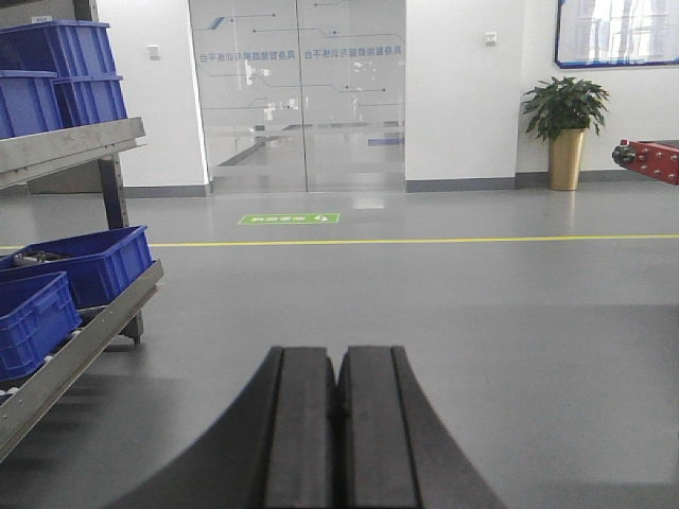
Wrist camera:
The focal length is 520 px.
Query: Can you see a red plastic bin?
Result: nope
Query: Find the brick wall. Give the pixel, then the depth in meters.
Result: not in frame
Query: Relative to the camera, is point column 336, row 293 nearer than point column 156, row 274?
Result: nope
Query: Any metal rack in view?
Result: yep
